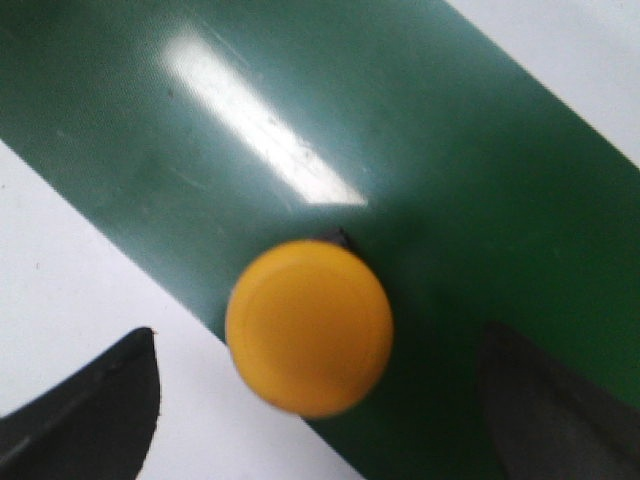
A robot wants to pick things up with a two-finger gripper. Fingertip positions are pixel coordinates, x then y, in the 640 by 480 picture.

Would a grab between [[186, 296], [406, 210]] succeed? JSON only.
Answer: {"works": true}

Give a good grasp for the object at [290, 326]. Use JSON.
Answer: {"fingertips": [[226, 253], [411, 374]]}

